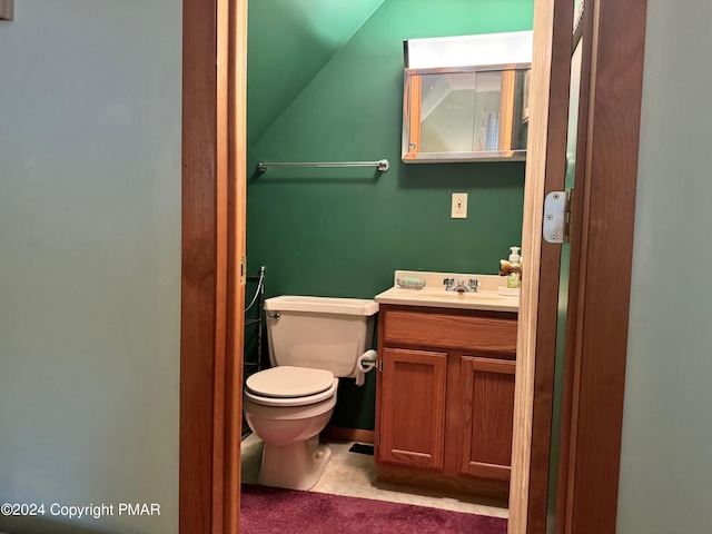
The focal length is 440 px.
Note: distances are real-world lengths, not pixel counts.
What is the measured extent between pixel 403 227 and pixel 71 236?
5.48 ft

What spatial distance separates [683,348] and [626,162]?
10.8 inches

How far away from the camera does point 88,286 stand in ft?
2.76

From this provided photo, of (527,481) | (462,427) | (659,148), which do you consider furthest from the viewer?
(462,427)

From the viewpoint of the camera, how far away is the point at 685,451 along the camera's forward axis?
62 centimetres

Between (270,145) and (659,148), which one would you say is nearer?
(659,148)

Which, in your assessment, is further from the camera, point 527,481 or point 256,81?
point 256,81

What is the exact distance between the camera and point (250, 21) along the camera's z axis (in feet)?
5.65

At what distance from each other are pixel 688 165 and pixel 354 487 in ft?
5.91

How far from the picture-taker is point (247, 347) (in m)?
2.52

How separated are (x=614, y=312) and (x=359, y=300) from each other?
1745 millimetres

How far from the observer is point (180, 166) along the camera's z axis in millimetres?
781

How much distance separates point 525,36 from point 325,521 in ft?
7.42

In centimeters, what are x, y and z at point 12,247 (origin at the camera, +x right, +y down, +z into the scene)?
(-68, -4, 87)

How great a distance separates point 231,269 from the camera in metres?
0.82

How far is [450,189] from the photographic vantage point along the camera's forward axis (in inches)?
87.8

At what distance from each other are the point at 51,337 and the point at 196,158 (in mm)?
470

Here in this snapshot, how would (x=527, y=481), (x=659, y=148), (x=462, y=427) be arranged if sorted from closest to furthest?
(x=659, y=148) → (x=527, y=481) → (x=462, y=427)

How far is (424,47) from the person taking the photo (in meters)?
2.16

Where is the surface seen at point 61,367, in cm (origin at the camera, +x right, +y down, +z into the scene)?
(-58, 20, 86)

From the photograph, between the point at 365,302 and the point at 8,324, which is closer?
the point at 8,324

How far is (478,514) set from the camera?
1.77 metres

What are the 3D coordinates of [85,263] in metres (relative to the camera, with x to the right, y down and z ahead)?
(-0.52, -0.01, 0.84)
